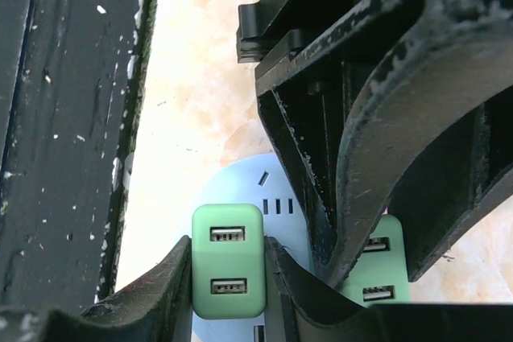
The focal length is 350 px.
The real-world width of the green two-port plug at [227, 229] is close to 2.4 cm.
The object referred to as the green two-port plug at [227, 229] is roughly 3.8 cm long.
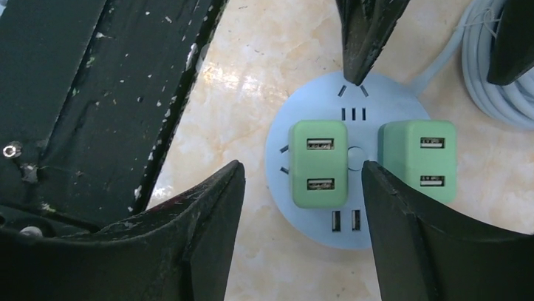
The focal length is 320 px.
The real-world width of the green plug at [318, 136] is close to 2.6 cm.
The object referred to as the green plug at [318, 136] is roughly 3.9 cm long.
